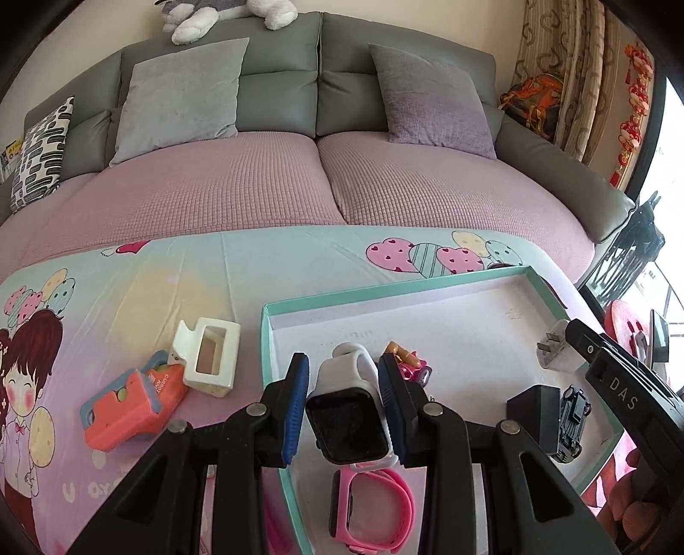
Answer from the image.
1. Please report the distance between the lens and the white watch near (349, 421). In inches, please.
3.8 in
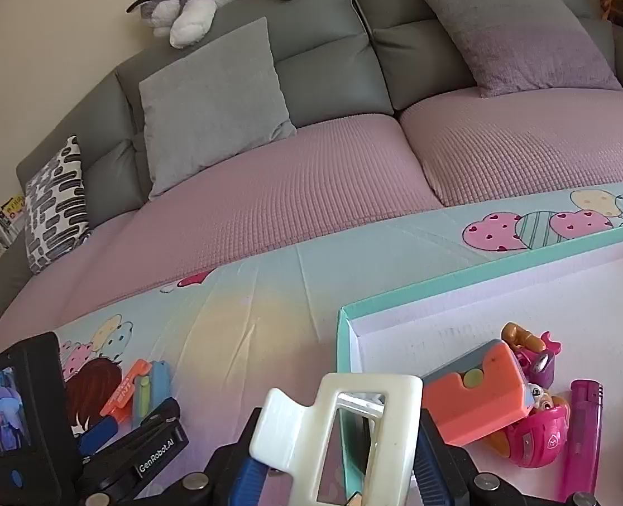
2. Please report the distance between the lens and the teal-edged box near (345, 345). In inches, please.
8.2 in
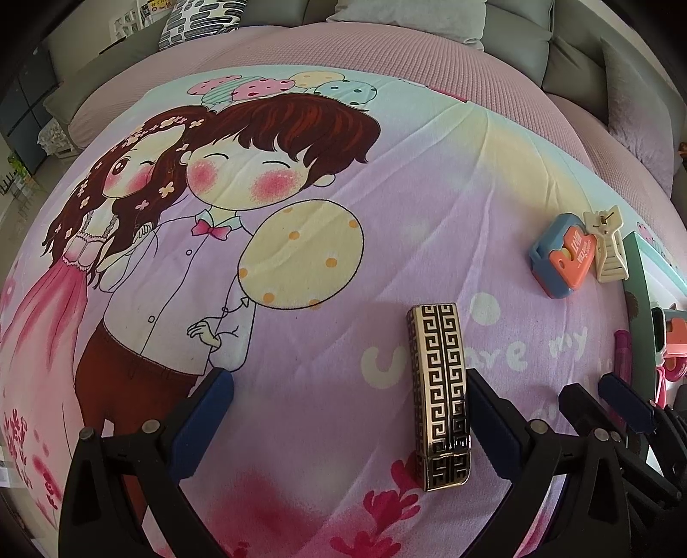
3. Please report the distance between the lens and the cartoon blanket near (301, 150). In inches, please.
6.1 in
